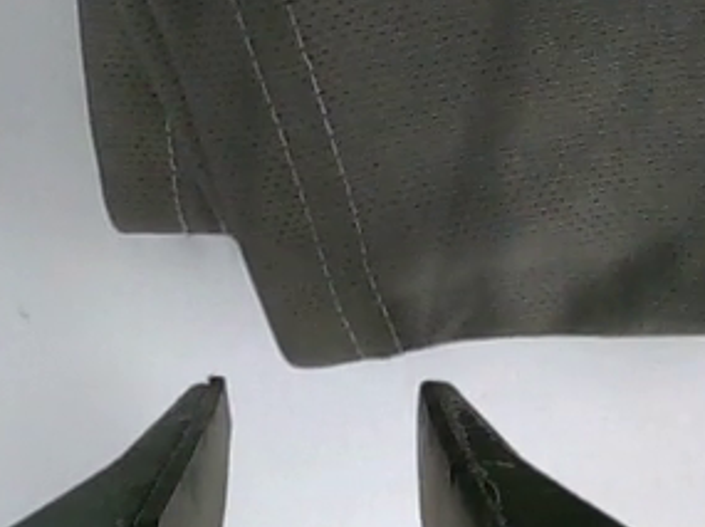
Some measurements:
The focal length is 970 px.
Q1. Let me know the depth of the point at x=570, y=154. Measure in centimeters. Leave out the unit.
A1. 13.6

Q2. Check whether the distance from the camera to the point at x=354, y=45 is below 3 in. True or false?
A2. False.

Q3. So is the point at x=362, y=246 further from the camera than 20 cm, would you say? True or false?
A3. False.

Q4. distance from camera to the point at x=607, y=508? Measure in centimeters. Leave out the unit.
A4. 18.5

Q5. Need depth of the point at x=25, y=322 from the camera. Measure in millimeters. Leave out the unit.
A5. 189

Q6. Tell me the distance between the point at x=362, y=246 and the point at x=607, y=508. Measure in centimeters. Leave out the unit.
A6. 7.6

